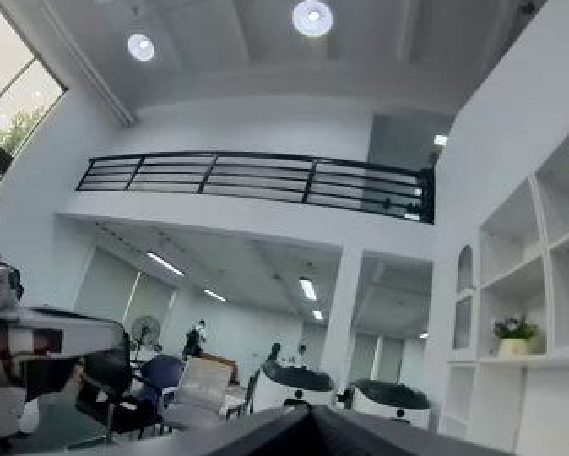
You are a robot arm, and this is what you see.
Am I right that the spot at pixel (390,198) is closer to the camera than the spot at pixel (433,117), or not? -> yes
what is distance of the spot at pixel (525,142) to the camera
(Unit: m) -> 1.06m
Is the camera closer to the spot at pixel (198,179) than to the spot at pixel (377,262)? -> no
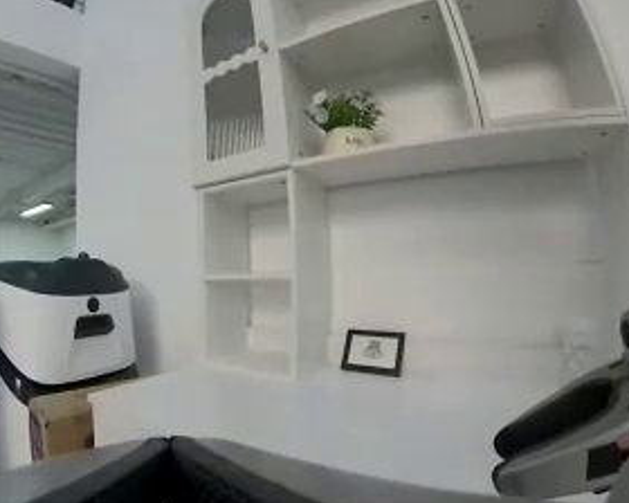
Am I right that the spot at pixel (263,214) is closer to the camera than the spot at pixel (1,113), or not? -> yes
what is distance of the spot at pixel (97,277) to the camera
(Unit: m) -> 0.98m
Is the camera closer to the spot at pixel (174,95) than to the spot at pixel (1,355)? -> no
